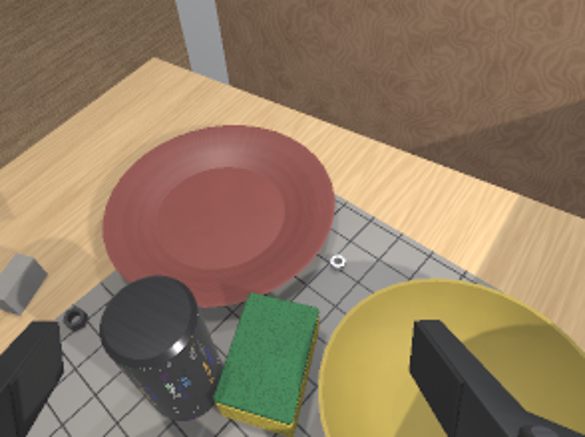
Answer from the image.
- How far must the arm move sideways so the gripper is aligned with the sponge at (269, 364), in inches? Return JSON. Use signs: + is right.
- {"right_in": 1.0}
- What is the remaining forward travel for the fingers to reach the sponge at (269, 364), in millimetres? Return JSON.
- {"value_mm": 186}
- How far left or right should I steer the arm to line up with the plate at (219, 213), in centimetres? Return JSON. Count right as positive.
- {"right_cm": -1.8}
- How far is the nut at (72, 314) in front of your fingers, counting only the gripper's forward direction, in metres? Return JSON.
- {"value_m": 0.280}
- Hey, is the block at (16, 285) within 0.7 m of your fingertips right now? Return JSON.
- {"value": true}
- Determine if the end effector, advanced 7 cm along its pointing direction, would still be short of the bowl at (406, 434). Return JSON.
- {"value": true}
